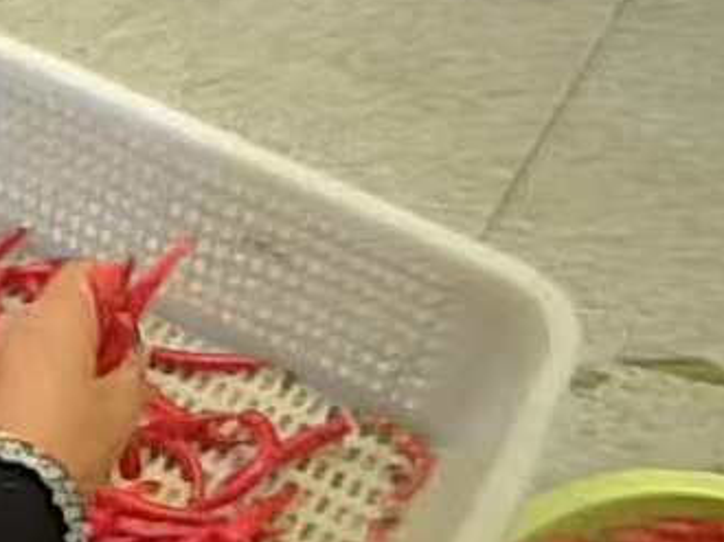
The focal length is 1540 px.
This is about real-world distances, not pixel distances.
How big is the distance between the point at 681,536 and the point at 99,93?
0.37 m

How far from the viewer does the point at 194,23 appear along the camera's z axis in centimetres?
99.3

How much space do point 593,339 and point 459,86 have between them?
0.20 metres

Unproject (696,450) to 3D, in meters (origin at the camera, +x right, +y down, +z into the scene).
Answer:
(0.180, 0.098, 0.846)

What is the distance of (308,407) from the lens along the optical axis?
834 millimetres

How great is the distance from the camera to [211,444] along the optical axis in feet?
2.66

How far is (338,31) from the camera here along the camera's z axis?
3.278 feet

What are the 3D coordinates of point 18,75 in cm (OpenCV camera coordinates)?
(-18.4, -10.5, 81.6)

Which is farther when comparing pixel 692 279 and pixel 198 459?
pixel 692 279

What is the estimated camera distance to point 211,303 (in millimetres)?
842

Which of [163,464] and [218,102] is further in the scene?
[218,102]

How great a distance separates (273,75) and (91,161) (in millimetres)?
183

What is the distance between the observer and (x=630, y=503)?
0.73 m

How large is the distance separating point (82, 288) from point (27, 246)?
0.32 meters

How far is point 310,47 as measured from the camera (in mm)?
992

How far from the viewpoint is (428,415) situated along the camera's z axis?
0.81 m

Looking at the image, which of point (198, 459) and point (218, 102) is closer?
point (198, 459)

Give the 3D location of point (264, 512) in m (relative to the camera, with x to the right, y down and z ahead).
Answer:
(-0.050, 0.125, 0.789)

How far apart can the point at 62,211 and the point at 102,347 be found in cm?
31.1

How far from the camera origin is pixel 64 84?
31.86 inches

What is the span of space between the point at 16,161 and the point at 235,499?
227mm
